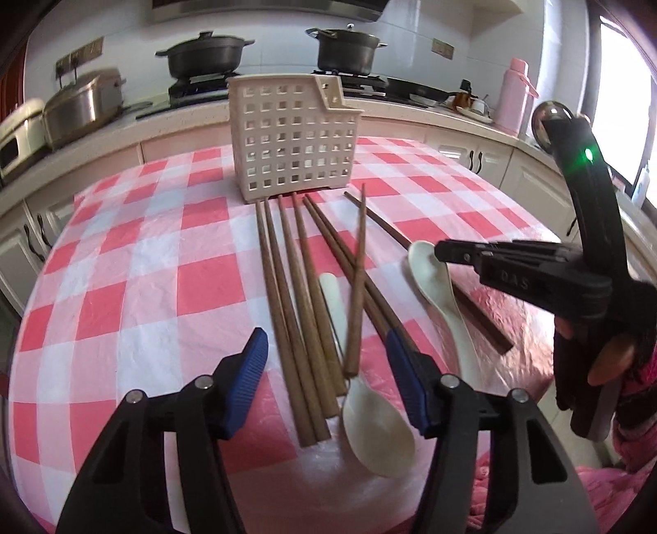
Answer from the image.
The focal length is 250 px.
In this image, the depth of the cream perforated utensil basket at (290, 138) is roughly 246 mm.
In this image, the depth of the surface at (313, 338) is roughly 159 mm.
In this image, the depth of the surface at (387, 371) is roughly 151 mm.
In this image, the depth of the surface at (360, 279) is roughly 195 mm.
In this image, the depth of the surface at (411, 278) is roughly 214 mm.
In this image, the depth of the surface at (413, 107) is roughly 571 mm.
